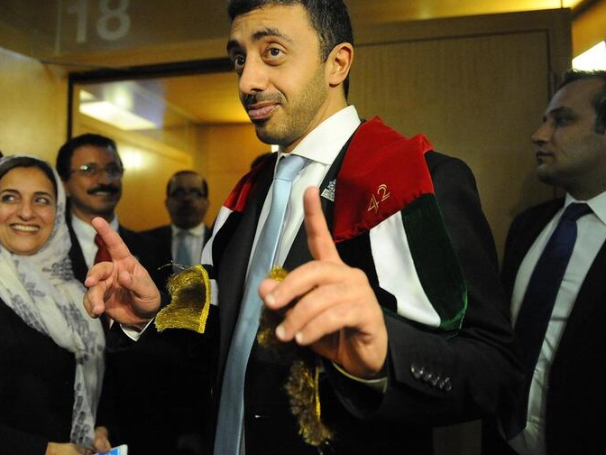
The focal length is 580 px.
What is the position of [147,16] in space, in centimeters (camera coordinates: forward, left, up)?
(295, 79, 107)

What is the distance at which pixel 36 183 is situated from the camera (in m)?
1.92

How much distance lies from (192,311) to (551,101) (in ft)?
5.23

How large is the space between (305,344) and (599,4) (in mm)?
2298

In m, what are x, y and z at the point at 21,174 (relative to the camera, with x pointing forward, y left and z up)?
(1.92, 0.93, 0.17)

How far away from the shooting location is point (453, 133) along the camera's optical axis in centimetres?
254

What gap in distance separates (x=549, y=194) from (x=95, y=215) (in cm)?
199

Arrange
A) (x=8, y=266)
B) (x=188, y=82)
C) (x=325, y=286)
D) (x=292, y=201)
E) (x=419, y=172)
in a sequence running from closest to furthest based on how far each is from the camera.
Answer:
(x=325, y=286), (x=419, y=172), (x=292, y=201), (x=8, y=266), (x=188, y=82)

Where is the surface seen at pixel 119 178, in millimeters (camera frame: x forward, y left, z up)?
(2732, 863, 231)

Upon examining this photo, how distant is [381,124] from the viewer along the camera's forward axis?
1.14 meters

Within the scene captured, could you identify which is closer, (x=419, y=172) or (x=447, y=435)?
(x=419, y=172)

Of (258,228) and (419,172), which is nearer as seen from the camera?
(419,172)

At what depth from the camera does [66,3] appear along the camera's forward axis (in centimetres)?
304

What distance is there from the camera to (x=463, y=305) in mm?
804

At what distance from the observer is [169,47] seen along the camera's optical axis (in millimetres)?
2934

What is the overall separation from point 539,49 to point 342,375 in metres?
2.19

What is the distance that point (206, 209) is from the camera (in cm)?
363

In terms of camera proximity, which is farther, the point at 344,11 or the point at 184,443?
the point at 184,443

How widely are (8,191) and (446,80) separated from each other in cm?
180

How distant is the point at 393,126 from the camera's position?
2.61 m

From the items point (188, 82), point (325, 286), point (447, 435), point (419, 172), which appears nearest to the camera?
point (325, 286)

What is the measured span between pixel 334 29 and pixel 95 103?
2934 mm

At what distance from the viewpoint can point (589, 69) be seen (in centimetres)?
237
